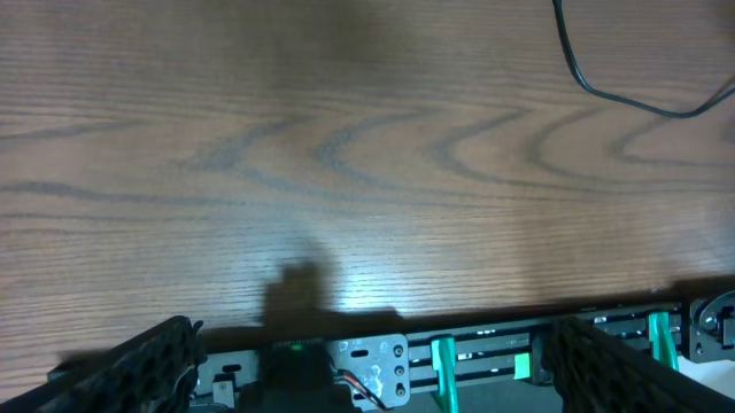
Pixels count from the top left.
Prompt: How far is the spot at (588,375) from where the picture was taken?
1. 14.1 centimetres
2. 8.3 centimetres
Response: 2

Prompt: What's the camera depth reading for the spot at (572,248)?
1. 38.6 centimetres
2. 21.1 centimetres
Response: 1

Prompt: What's the camera's distance to the spot at (186,100)?
1. 32.5 centimetres
2. 18.4 centimetres
3. 101.6 centimetres
4. 57.4 centimetres
Response: 1

Prompt: Tell me the distance from the camera to the spot at (449,94).
1. 16.8 centimetres
2. 35.7 centimetres
3. 7.9 centimetres
Response: 2

Prompt: How far is the spot at (588,375) to the spot at (571,168)?
1. 22.4 centimetres
2. 14.5 centimetres
3. 34.5 centimetres
Response: 3

Prompt: Let me check the distance from the spot at (449,94) to the spot at (572,248).
1. 20.4 centimetres
2. 11.4 centimetres
Response: 1

Prompt: Relative to the camera, is the spot at (241,386) farther off than the spot at (571,168)?
1. No
2. Yes
Response: 1

